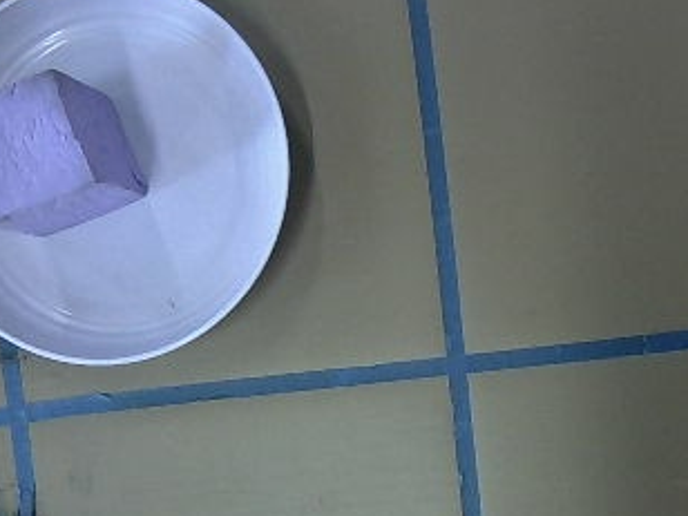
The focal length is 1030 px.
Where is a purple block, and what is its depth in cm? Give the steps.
Pixel: (45, 155)
Edges: (15, 82), (69, 224)
Size in the image = sqrt((69 - 15)**2 + (224 - 82)**2) = 152 px
True size ~ 7.2 cm
Depth = focal length * true size / size in the image = 1030 * 7.2 / 152 = 48.8 cm
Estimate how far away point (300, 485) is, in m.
0.55
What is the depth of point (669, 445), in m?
0.53
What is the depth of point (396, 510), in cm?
54.4
